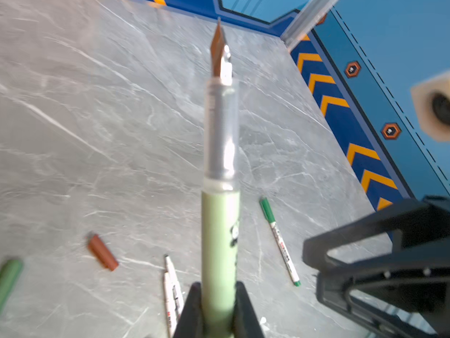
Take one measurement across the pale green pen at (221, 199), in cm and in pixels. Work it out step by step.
Actual size ≈ 1.1 cm
Endpoints: (201, 199), (239, 200)
Size in the image = √((239 − 201)² + (200 − 199)²) = 38 px
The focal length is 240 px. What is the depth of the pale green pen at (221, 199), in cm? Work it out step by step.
Distance from the camera = focal length × actual size / size in the image = 240 × 1.1 / 38 = 6.9 cm
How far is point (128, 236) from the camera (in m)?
0.298
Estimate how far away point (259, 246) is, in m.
0.395
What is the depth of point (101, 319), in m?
0.251
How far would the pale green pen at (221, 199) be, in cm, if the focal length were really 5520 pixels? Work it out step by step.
Distance from the camera = focal length × actual size / size in the image = 5520 × 1.1 / 38 = 159.8 cm
